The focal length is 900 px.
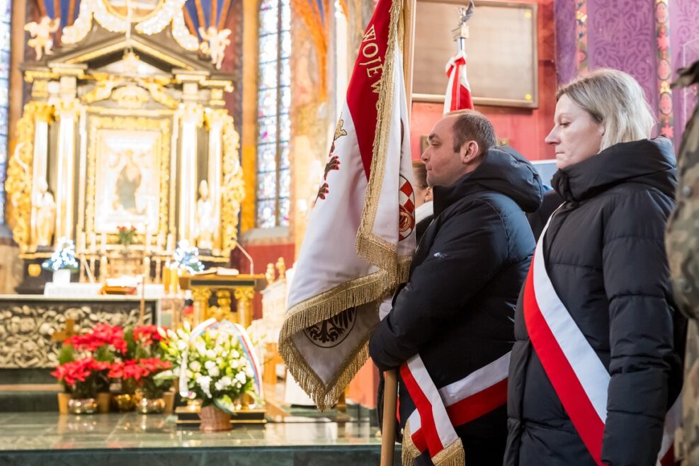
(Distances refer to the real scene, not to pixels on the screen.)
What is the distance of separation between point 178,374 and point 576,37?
3.04 metres

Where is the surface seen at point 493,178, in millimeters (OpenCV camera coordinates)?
(377, -143, 2353)

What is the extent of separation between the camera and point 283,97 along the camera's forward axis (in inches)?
636

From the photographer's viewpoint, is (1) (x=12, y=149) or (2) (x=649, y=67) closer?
(2) (x=649, y=67)

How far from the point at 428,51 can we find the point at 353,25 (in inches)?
68.3

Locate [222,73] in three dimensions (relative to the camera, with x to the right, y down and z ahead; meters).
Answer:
(-2.23, -2.80, 15.77)

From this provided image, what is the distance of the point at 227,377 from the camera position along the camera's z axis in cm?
520

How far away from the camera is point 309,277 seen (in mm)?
2562

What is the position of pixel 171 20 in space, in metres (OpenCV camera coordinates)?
(-3.16, -3.77, 15.91)

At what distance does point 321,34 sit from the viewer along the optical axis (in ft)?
48.1

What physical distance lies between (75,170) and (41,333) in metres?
7.74

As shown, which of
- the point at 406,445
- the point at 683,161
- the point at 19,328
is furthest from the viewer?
the point at 19,328

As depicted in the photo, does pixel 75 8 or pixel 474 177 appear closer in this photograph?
pixel 474 177

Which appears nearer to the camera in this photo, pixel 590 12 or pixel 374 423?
pixel 590 12

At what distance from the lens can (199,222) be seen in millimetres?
15465

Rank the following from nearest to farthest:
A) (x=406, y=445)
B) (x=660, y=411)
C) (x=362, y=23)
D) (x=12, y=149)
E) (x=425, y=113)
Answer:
1. (x=660, y=411)
2. (x=406, y=445)
3. (x=425, y=113)
4. (x=362, y=23)
5. (x=12, y=149)

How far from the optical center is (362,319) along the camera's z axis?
8.83 feet

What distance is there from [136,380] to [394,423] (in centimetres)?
461

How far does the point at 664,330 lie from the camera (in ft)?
5.33

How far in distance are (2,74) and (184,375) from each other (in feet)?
39.7

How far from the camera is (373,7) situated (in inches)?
233

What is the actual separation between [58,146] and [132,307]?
25.2 ft

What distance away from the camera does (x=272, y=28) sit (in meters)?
16.6
